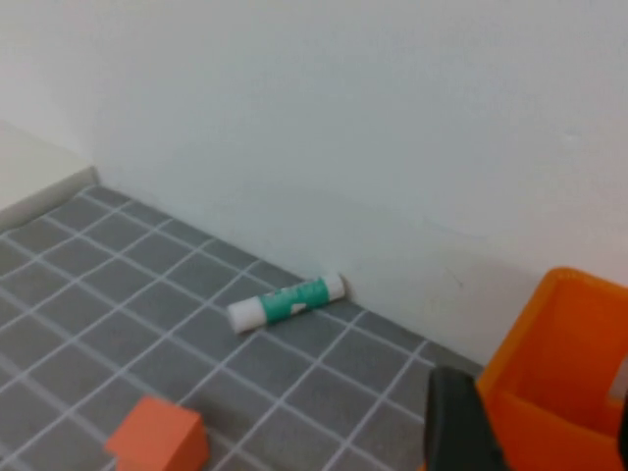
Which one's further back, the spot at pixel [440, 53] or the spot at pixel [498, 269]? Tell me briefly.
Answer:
The spot at pixel [498, 269] is more distant.
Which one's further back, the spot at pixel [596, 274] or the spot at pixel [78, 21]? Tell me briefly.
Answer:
The spot at pixel [78, 21] is more distant.
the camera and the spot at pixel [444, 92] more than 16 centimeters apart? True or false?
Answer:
True
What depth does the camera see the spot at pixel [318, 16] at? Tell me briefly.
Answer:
31.5 centimeters.
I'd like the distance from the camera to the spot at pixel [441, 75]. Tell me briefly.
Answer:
Around 28.9 centimeters.
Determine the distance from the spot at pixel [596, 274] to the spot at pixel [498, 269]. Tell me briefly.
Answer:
I'd say 5.1 centimeters.
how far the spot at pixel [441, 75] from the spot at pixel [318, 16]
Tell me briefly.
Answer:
Straight line: 7.5 centimeters.
